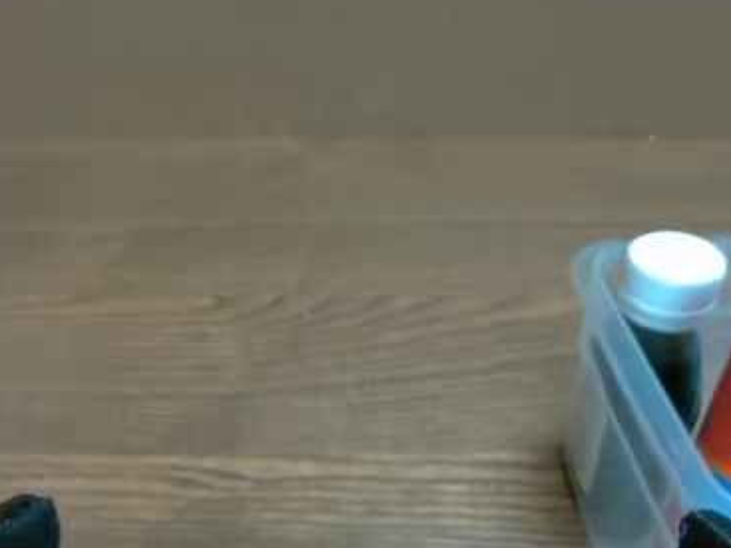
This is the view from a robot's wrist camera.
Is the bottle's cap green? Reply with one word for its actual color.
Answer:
White
Which is closer: the point at (373, 523), the point at (544, 329)? Reply in plain English.
Answer:
The point at (373, 523), I think.
Which one's further back, the spot at pixel (321, 34) or the spot at pixel (672, 333)? Reply in plain English.
Answer:
The spot at pixel (321, 34) is more distant.
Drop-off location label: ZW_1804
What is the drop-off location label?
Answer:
The drop-off location label is ZW_1804.
Less than 37cm between the lens and the point at (431, 547)? Answer yes or no.
Answer:
yes
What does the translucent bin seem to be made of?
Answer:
Clear plastic
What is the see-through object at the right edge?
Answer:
A translucent plastic bin
Work out how far the spot at pixel (321, 34) is from the spot at pixel (672, 333). No need to be exact. Reply in plain English.
Answer:
It comes to 42cm.
